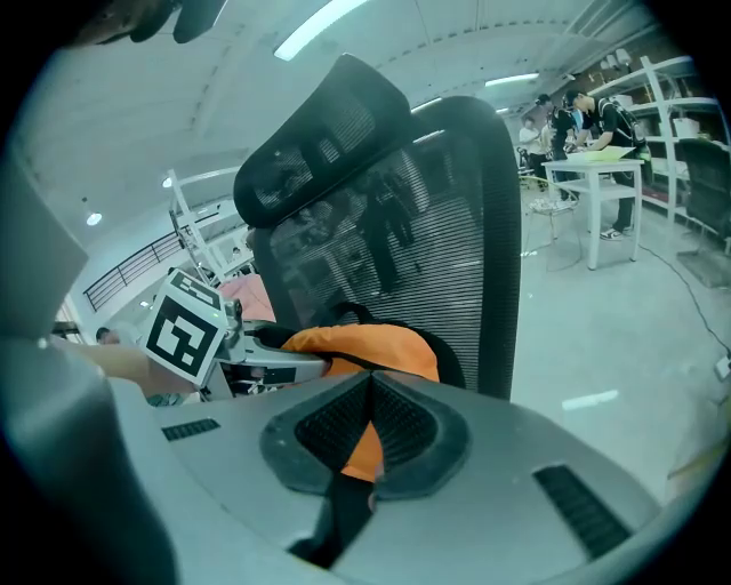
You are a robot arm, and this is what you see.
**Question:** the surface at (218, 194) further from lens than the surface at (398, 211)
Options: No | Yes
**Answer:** Yes

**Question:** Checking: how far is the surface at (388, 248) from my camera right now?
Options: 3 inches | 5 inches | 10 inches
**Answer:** 10 inches

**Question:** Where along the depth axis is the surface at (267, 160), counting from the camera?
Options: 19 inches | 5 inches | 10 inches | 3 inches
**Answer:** 10 inches

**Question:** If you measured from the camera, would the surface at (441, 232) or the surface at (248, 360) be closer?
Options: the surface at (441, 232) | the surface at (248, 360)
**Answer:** the surface at (248, 360)

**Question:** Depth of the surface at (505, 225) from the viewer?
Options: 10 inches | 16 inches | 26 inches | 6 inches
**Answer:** 6 inches

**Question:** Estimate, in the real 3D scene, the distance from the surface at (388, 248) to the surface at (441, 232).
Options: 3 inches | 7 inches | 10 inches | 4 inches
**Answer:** 3 inches

